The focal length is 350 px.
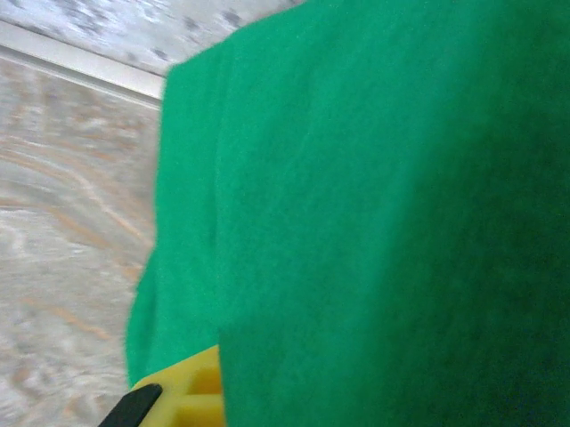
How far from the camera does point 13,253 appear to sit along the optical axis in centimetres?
24.1

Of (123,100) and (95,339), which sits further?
(123,100)

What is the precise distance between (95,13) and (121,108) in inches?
2.64

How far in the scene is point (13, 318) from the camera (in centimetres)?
23.3

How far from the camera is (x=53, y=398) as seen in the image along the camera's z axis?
228mm

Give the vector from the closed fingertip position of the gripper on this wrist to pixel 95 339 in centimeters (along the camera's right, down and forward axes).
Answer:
(-13.3, 5.2, 14.6)

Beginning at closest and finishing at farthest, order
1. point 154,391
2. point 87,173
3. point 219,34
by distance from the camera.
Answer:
point 154,391 < point 219,34 < point 87,173

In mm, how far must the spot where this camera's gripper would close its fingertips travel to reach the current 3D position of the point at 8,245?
247

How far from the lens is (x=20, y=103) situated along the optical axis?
0.868ft

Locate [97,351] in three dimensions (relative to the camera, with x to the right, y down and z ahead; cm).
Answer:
(-13.0, 9.5, 23.8)

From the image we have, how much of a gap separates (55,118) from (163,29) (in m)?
0.11

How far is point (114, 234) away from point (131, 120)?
0.09 m

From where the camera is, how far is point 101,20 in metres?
0.26

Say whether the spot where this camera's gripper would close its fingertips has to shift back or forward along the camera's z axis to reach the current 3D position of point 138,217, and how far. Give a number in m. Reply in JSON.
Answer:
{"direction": "forward", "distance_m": 0.169}

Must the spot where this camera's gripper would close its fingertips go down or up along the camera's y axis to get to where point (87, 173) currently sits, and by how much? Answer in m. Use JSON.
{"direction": "up", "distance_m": 0.066}

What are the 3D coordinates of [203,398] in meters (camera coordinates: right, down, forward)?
(-0.014, 0.032, 0.059)

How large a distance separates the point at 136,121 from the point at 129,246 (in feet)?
0.33

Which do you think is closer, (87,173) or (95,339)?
(95,339)

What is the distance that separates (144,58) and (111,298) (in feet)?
0.64

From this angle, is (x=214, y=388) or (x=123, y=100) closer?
(x=214, y=388)

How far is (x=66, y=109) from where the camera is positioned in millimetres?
270

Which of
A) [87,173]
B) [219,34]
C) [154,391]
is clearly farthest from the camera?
[87,173]

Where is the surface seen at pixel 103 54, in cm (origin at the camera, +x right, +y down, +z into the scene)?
(-15.3, -13.3, 28.8)

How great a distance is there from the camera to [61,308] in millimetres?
240

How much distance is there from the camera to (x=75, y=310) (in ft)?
0.79

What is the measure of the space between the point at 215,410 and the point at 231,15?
0.750ft

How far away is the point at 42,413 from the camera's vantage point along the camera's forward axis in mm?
225
